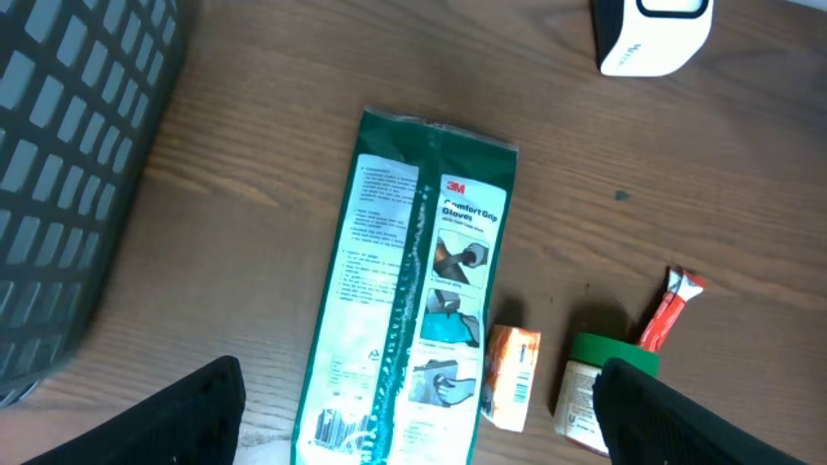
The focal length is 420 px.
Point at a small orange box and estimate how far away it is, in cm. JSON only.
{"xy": [512, 354], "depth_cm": 32.1}
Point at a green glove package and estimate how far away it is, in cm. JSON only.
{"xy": [389, 404], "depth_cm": 31.0}
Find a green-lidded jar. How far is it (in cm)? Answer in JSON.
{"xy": [596, 348], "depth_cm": 34.7}
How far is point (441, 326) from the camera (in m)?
0.320
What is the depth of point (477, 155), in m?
0.359
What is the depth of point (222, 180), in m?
0.364
